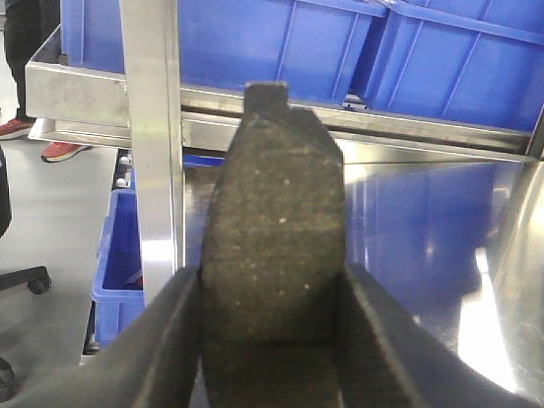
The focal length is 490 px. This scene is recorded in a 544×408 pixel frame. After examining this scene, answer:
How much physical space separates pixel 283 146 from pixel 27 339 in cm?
152.8

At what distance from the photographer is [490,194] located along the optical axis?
0.672 m

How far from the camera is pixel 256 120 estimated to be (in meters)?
0.105

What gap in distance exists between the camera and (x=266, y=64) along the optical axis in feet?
2.480

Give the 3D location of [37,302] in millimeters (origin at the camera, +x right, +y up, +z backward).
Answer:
(-721, -301, -1529)

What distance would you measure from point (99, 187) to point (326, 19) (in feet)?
5.325

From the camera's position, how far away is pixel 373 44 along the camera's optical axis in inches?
30.64

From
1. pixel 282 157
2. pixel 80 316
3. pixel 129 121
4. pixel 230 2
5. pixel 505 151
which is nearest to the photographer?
pixel 282 157

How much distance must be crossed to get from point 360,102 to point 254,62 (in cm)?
19.7

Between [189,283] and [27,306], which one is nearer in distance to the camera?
[189,283]

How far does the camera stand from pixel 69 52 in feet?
2.275

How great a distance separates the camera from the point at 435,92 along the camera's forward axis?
78.9 cm

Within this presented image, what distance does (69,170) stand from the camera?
2.191 m

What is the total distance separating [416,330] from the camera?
0.285 feet

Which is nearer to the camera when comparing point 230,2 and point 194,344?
point 194,344

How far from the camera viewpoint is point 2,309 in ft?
4.881

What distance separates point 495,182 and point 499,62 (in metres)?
0.217

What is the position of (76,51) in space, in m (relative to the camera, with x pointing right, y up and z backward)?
(-0.280, 0.218, -0.688)

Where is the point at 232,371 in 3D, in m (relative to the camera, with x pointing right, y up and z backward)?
(-0.009, -0.038, -0.113)

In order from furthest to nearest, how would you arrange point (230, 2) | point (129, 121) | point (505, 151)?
point (505, 151) > point (230, 2) > point (129, 121)

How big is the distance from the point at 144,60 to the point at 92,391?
21.81 inches

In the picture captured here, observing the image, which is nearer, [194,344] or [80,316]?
[194,344]

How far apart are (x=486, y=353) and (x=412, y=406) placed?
0.410 metres
